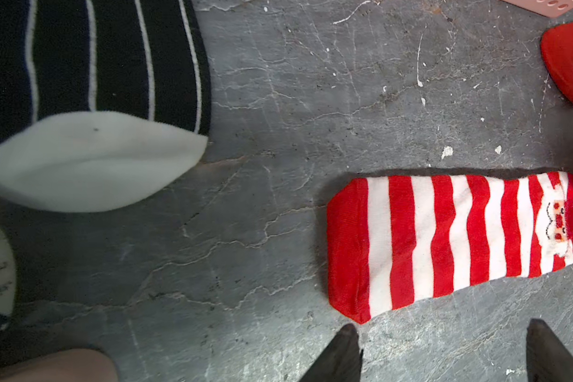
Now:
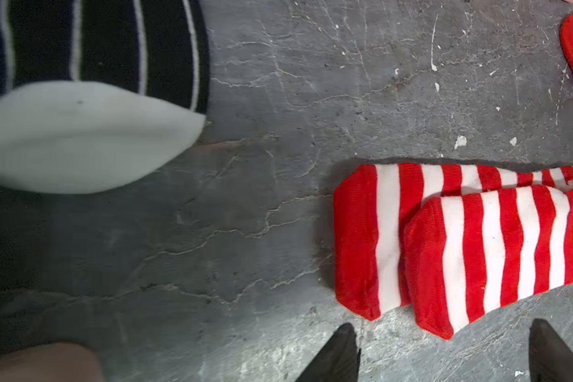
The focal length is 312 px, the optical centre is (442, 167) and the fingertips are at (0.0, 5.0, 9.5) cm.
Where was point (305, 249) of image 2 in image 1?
[302, 257]
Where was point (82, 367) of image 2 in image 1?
[97, 371]
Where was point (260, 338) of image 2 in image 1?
[260, 341]
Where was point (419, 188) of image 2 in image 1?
[409, 198]
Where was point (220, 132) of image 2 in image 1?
[221, 152]
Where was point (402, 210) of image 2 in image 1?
[393, 219]
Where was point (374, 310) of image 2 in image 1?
[363, 314]
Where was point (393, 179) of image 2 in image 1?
[383, 191]
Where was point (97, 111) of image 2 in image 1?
[111, 137]
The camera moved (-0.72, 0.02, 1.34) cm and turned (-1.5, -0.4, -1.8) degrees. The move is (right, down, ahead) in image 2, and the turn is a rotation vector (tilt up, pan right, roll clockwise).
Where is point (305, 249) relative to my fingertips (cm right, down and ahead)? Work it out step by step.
Match in image 1: (302, 257)
Lens distortion: small
Corrected for the turn = (302, 257) rotated by (1.5, 0.4, 1.8) degrees = (303, 244)
Shift in y = 244 - 249 = -5 px, too small to triangulate
Depth by eye ≈ 16.0 cm
Right of the camera ≈ -7.0 cm
Down from the camera ≈ 4.0 cm
Offset = (right, down, depth) - fingertips = (-7.0, 4.0, 16.0) - (0.0, 5.0, 9.5) = (-7.0, -1.0, 6.5) cm
Between the fingers? no
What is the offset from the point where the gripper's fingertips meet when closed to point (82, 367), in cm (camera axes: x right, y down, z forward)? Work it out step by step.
Match in image 1: (97, 371)
Lens distortion: small
Corrected for the turn = (97, 371) rotated by (1.5, 0.4, 1.8) degrees = (101, 347)
Shift in y = 347 - 367 = -20 px
Pixels from centre = 347 - 167 = 180 px
Depth = (focal length * move down - pixels from centre * move ahead) / shift = (312 * 0.02 - 180 * 1.34) / (-20) = (6.24 - 241.2) / (-20) = -234.96 / (-20) = 11.7 cm
Right of the camera ≈ -13.6 cm
Down from the camera ≈ 7.0 cm
Offset = (right, down, depth) - fingertips = (-13.6, 7.0, 11.7) - (0.0, 5.0, 9.5) = (-13.6, 2.0, 2.2) cm
Between the fingers? no
